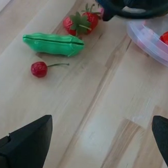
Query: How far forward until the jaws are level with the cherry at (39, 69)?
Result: 0.147 m
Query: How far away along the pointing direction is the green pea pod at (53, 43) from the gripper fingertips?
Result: 0.168 m
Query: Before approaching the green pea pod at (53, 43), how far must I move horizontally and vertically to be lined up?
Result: Left by 0.064 m and up by 0.041 m
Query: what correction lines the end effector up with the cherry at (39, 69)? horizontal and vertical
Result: Left by 0.083 m and up by 0.006 m
